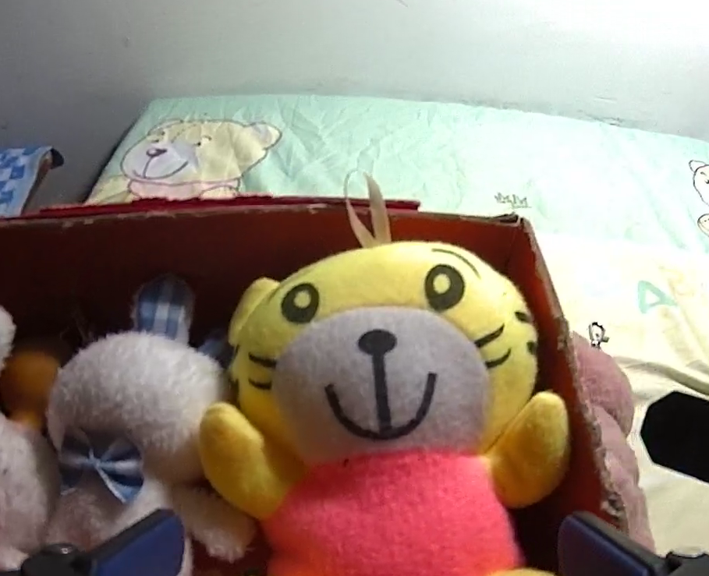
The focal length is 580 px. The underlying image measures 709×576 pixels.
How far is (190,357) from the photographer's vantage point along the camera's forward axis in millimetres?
219

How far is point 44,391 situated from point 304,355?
0.162m

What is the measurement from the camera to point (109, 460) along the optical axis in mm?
190

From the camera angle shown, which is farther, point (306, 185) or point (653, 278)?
point (306, 185)

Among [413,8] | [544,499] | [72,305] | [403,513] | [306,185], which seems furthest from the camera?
[413,8]

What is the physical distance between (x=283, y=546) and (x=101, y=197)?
395 mm

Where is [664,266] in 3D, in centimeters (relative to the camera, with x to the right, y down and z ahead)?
(26.8, -2.6, 45.5)

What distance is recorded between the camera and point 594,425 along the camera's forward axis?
7.15 inches

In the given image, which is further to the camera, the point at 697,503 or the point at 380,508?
the point at 697,503

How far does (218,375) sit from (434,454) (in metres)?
0.091

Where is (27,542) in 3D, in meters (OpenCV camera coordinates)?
(-0.130, 0.094, 0.185)

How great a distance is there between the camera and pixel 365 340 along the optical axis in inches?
7.79

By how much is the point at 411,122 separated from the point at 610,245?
0.810 feet

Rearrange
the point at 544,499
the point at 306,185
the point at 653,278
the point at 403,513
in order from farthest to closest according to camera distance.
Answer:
1. the point at 306,185
2. the point at 653,278
3. the point at 544,499
4. the point at 403,513

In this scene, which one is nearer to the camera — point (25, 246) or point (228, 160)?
point (25, 246)

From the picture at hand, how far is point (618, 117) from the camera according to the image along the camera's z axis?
0.655 meters

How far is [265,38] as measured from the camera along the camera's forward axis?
59.3 centimetres

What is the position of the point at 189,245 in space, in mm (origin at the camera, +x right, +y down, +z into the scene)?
(-78, -21, 267)

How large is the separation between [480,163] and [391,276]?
37.0 centimetres

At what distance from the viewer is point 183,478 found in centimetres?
19.7

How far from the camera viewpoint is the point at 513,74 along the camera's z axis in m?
0.625

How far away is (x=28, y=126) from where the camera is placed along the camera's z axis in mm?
633

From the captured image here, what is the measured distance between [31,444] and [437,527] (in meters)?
0.161
